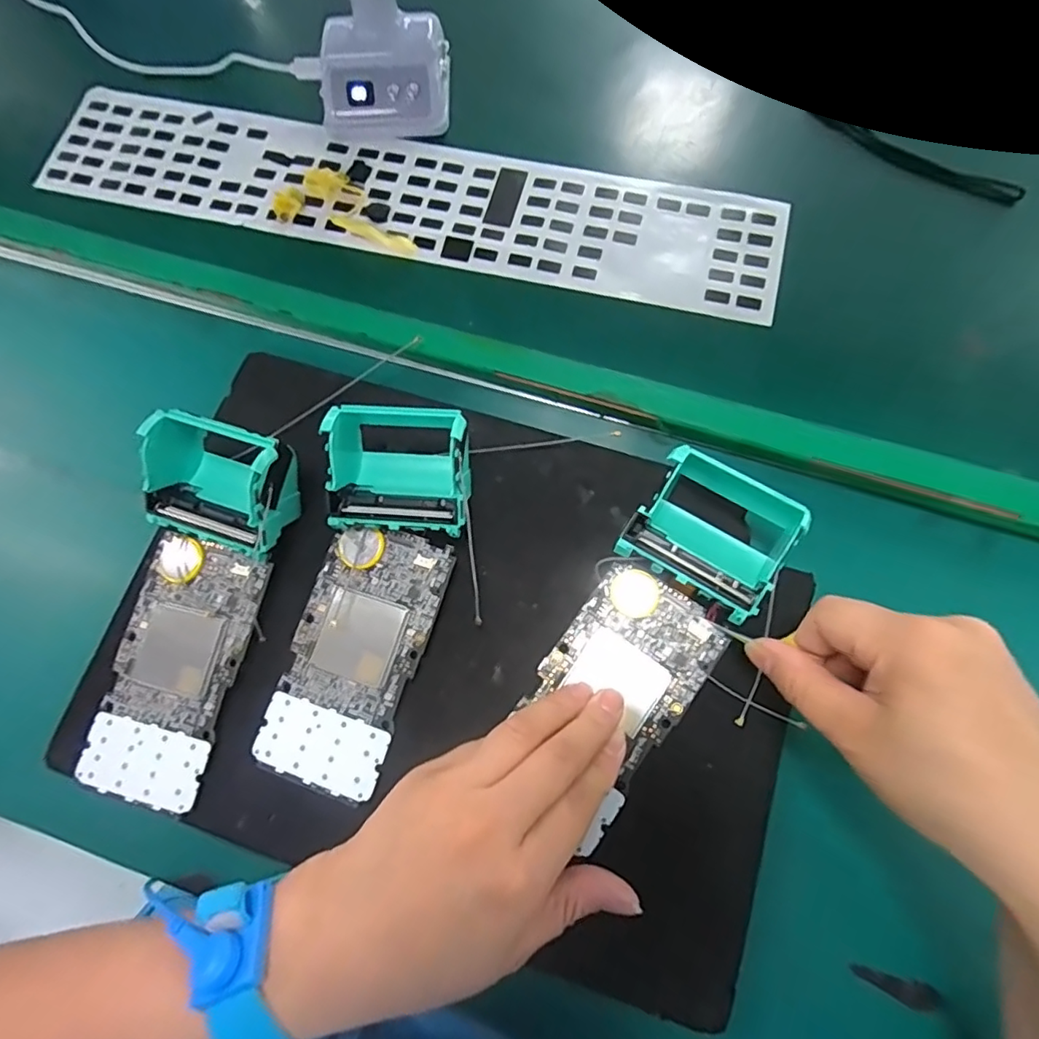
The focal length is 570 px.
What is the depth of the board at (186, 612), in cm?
27.5
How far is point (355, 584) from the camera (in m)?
0.251
